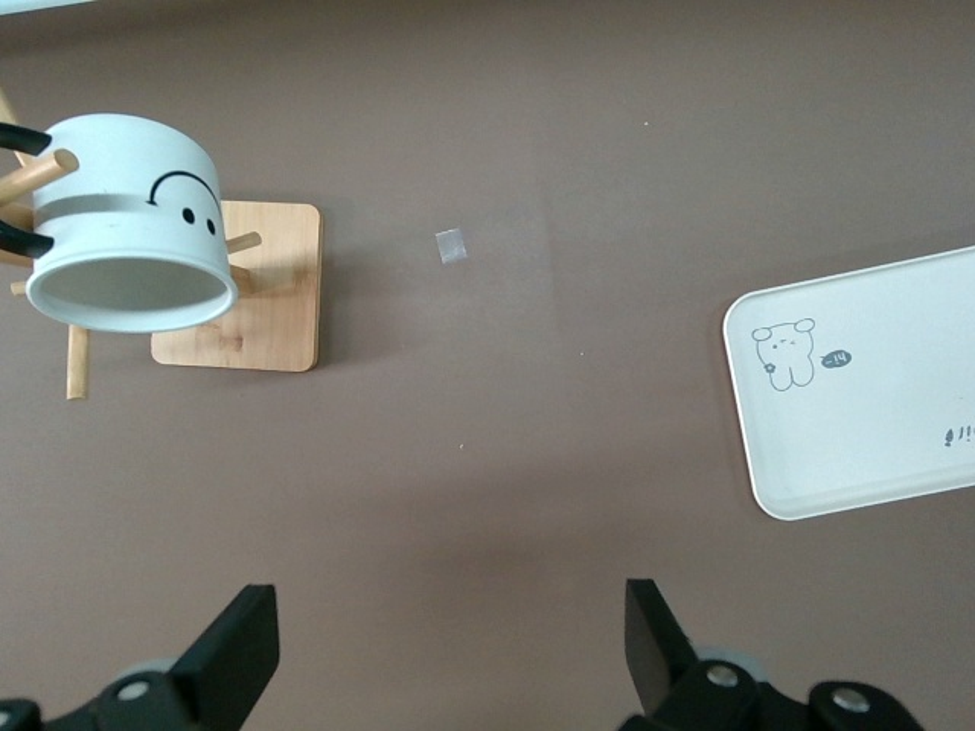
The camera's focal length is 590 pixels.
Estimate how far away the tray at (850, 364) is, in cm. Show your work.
True size ≈ 21.7 cm
Opposite edges: (845, 275), (889, 500)
Apparent size = √((889 − 845)² + (500 − 275)²) = 229 px
Distance = focal length × true size / apparent size = 590 × 21.7 / 229 = 55.9 cm
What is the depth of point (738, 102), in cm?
54.8
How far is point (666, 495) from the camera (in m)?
0.562
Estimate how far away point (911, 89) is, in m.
0.542
